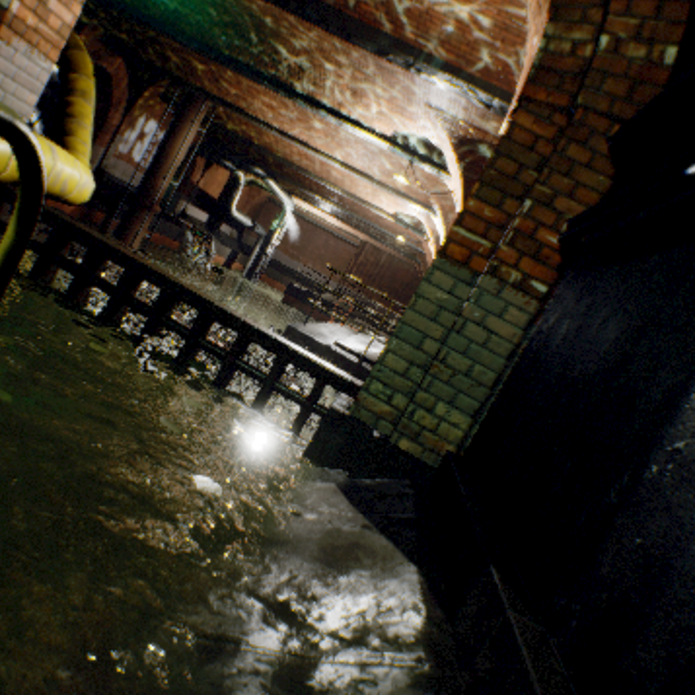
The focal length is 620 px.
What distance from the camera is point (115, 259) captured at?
4.10m

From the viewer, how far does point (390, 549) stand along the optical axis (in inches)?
96.3

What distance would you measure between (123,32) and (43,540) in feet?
65.2

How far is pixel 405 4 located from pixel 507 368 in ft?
20.4

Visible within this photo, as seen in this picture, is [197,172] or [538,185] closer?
[538,185]

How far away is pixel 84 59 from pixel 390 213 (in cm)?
1682

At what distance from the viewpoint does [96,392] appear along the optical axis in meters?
3.59

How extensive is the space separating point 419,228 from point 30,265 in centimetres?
1959

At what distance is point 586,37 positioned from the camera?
356cm

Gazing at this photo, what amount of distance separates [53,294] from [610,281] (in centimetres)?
355

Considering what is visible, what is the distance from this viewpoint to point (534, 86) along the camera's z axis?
362 centimetres

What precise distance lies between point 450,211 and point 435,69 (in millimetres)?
9068

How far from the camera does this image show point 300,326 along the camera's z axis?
12.5m

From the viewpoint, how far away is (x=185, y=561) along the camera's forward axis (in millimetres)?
2061

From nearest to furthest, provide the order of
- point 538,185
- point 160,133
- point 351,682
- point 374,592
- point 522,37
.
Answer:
1. point 351,682
2. point 374,592
3. point 538,185
4. point 522,37
5. point 160,133

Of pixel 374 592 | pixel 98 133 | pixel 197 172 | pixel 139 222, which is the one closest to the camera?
pixel 374 592

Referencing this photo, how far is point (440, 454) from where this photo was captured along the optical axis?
361 cm

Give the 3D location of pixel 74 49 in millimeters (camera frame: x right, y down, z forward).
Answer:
(-3425, -3730, 7501)

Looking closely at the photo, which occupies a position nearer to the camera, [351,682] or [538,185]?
[351,682]

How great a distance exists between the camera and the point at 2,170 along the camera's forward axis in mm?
3974

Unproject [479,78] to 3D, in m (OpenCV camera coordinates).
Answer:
(1.77, -3.66, 8.57)

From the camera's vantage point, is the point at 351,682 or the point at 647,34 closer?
the point at 351,682

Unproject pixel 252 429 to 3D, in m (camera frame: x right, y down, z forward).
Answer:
(-0.64, 0.53, 4.06)
